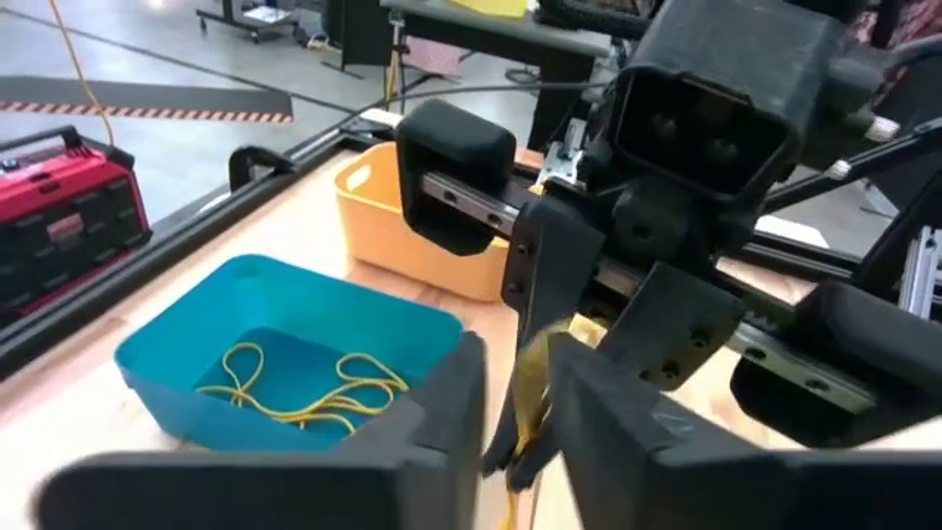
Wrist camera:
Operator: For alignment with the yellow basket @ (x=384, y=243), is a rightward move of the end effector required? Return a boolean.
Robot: false
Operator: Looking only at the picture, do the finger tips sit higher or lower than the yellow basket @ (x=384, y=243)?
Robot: lower
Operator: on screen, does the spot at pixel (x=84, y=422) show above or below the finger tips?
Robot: below
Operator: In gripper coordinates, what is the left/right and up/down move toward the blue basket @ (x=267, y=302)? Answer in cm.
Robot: left 17.6cm, then down 9.8cm
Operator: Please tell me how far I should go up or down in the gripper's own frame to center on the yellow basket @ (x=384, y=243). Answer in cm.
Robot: down 7.6cm
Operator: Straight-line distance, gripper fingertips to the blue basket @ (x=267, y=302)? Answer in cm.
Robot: approximately 32.0cm
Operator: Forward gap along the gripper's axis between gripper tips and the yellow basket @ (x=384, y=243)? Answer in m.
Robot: approximately 0.336m
